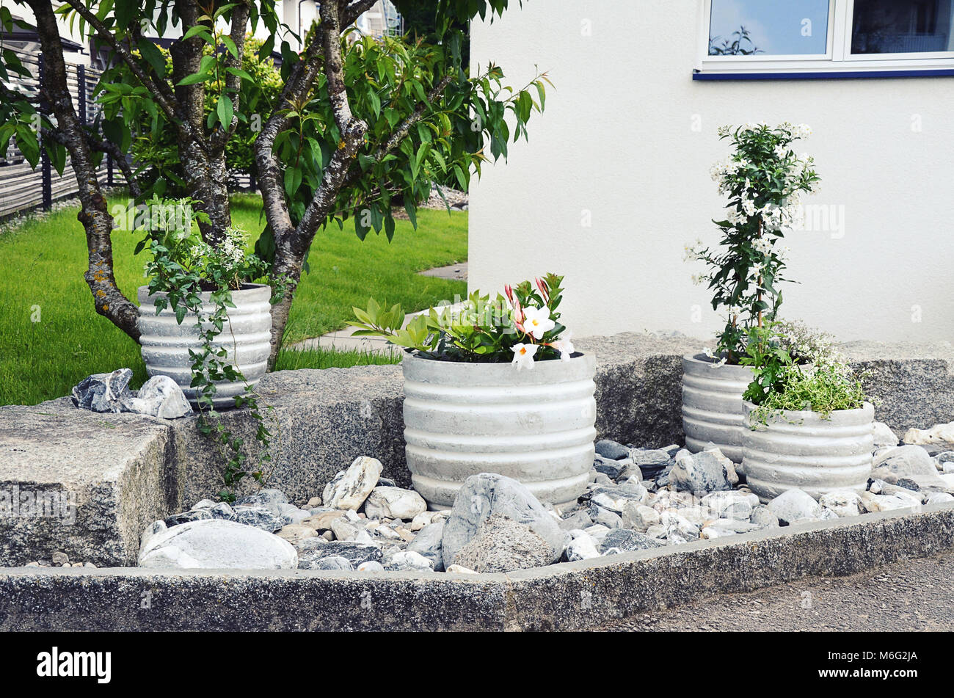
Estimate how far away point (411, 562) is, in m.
2.494
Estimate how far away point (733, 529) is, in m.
2.805
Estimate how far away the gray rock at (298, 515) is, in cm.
294.7
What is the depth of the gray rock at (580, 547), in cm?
247.5
